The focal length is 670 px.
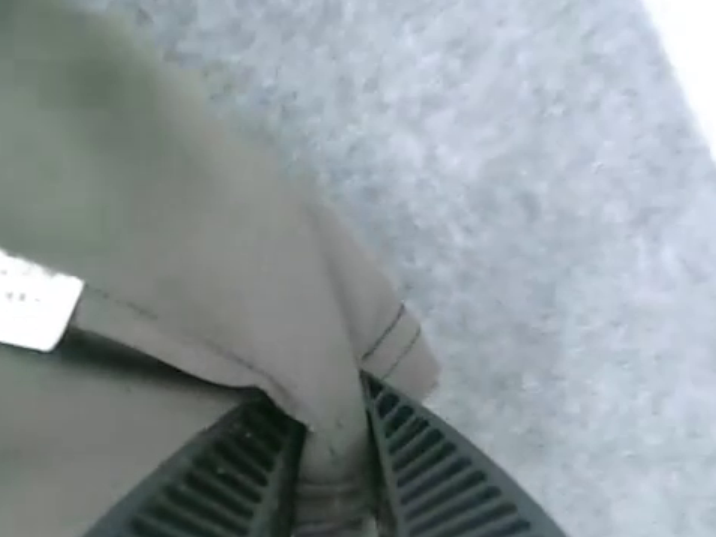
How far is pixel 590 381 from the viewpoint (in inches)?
10.97

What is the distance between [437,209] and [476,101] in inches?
1.67

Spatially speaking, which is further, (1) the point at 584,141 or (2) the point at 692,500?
(2) the point at 692,500

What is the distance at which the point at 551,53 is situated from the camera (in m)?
0.258

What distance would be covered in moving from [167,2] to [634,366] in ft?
0.749

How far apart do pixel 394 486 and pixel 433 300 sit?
0.492 ft

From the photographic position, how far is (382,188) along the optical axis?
0.237 metres

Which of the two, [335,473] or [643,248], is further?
[643,248]

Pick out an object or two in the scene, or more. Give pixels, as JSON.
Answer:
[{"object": "little white label", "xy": [21, 300]}]

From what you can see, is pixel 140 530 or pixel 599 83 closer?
pixel 140 530

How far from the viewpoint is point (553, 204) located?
0.264m

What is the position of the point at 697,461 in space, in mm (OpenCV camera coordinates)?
(156, 89, 305)

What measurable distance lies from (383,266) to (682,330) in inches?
5.83

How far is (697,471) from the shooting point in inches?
12.03

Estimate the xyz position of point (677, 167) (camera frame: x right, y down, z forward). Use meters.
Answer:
(0.137, -0.043, 0.286)

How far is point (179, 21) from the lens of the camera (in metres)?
0.209

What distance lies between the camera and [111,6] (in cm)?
20.2

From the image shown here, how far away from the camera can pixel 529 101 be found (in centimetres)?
25.6
